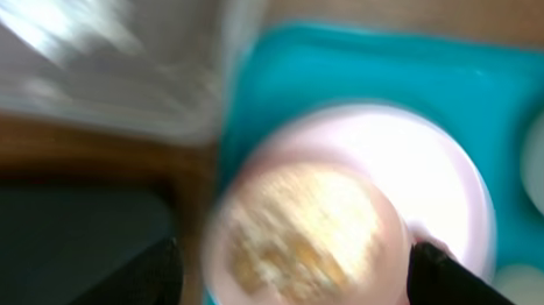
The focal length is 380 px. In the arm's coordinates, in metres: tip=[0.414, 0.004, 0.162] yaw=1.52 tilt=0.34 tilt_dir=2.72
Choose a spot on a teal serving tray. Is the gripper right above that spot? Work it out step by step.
Teal serving tray: pixel (478, 86)
Where the gripper would land: (264, 139)
Error right in the picture ≈ 0.152 m
Error up in the picture ≈ 0.037 m
Picture right, in the arm's axes = (cos(yaw), sin(yaw)) = (cos(1.52), sin(1.52)) = (0.051, 0.999)
Picture up, in the arm's axes = (-sin(yaw), cos(yaw)) = (-0.999, 0.051)
Move = error right × picture right + error up × picture up = 0.152 × (0.051, 0.999) + 0.037 × (-0.999, 0.051) = (-0.029, 0.154) m
Goal = tip + move = (0.414, 0.004) + (-0.029, 0.154) = (0.385, 0.158) m
Distance to move = √((-0.029)² + 0.154²) = 0.157 m
Lined up (within 0.02 m)? 0.157 ≥ 0.02, so no
